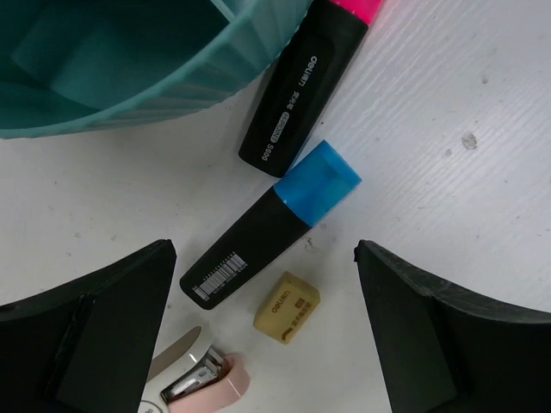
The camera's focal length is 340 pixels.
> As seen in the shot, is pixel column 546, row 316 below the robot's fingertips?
Yes.
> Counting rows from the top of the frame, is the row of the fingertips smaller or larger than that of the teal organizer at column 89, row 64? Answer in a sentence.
The row number is larger for the fingertips.
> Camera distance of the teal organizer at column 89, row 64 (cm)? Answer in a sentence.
The depth is 13.7 centimeters.
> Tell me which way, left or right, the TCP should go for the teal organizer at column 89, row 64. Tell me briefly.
Left!
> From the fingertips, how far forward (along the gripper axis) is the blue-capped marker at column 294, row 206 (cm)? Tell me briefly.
Looks like 1.5 centimeters.
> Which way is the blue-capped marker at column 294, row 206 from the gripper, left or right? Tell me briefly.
Right for the blue-capped marker at column 294, row 206.
